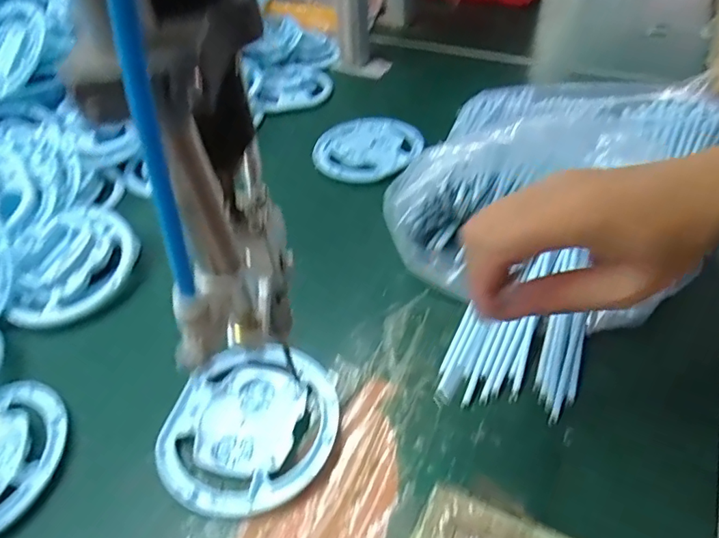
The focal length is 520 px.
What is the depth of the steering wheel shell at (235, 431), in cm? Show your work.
Endpoints: (159, 433), (337, 433)
True span ≈ 10.7 cm
Apparent span = 337 - 159 = 178 px
Distance = focal length × true span / apparent span = 520 × 10.7 / 178 = 31.3 cm
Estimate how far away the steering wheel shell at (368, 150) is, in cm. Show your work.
Endpoints: (313, 163), (422, 136)
True span ≈ 11.1 cm
Apparent span = √((422 - 313)² + (163 - 136)²) = 112 px
Distance = focal length × true span / apparent span = 520 × 11.1 / 112 = 51.5 cm
